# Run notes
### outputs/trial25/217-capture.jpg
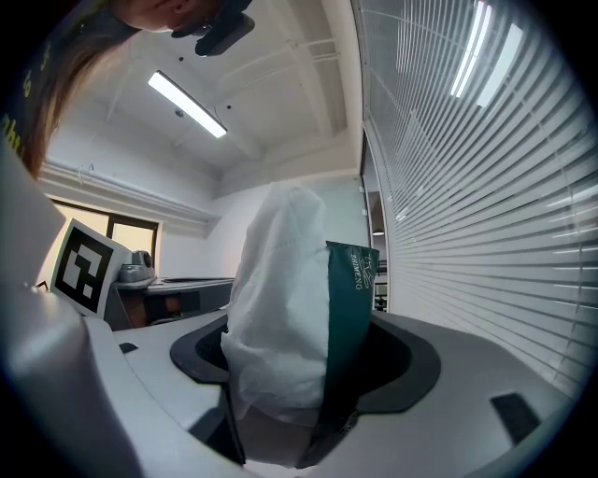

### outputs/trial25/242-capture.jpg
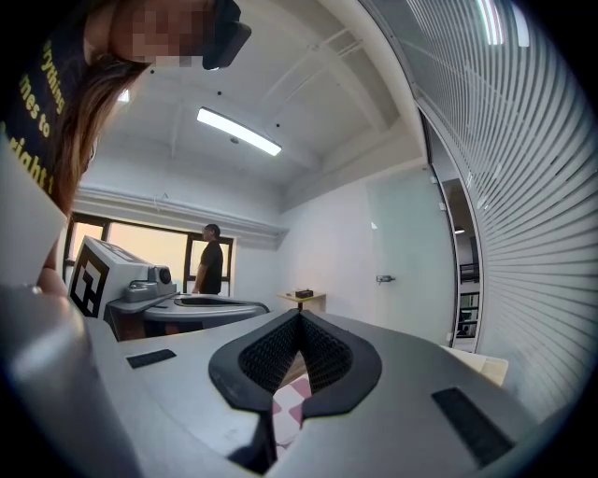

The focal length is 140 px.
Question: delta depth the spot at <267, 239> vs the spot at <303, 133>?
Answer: 1.23 m.

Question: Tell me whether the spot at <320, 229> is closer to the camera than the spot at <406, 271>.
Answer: No.

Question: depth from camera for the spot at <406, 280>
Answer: 1.36 m.

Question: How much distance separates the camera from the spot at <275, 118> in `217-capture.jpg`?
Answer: 1.96 m.

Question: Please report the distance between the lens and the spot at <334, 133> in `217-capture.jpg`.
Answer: 2.24 m.

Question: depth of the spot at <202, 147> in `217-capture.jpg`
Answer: 2.25 m.

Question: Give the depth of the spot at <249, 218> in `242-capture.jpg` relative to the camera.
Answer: 2.68 m.

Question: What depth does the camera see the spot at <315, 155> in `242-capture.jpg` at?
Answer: 2.70 m.

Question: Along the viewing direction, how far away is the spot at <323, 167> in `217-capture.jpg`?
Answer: 2.20 m.

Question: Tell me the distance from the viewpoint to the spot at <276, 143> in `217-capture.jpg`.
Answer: 2.55 m.

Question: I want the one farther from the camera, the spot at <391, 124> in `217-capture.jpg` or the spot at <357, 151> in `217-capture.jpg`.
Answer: The spot at <357, 151> in `217-capture.jpg`.

